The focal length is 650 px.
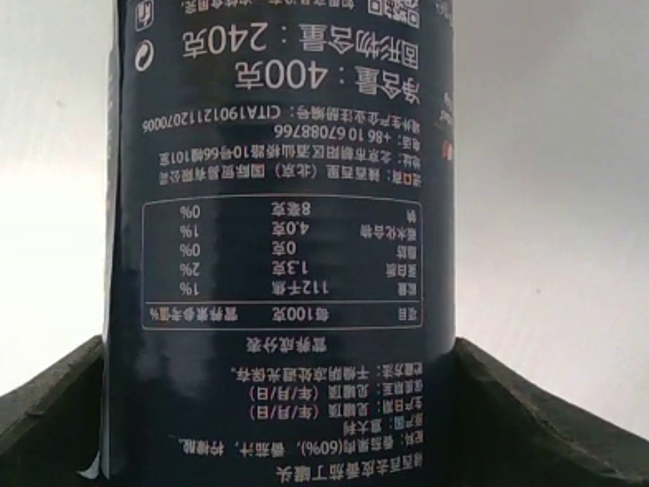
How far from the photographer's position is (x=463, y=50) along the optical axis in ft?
0.73

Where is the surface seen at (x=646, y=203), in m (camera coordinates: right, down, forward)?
(0.114, -0.014, 0.235)

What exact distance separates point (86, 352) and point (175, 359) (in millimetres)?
35

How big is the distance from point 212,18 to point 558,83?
15.4cm

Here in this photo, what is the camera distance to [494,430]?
0.11m

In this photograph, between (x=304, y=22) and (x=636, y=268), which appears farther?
(x=636, y=268)

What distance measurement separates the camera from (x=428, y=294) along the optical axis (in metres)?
0.11

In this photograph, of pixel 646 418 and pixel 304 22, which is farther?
pixel 646 418

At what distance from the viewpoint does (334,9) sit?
10.8 centimetres

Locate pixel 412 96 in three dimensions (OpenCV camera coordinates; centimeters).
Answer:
(1.5, -2.5, 11.4)

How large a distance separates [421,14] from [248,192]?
0.05 meters

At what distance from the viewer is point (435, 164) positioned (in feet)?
0.39

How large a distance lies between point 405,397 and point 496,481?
2.1 cm

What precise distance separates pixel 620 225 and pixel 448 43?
0.14 m

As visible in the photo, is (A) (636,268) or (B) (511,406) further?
(A) (636,268)

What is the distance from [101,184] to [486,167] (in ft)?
0.46

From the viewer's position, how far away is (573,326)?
24.7 centimetres

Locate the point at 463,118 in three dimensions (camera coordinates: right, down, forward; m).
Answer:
(0.047, -0.043, 0.227)

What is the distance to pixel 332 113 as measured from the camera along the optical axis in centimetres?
10.5

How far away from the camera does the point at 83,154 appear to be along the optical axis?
0.762 feet

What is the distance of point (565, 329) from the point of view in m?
0.25

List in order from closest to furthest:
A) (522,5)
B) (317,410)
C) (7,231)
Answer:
(317,410) < (522,5) < (7,231)

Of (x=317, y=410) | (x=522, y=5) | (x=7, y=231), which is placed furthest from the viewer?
(x=7, y=231)
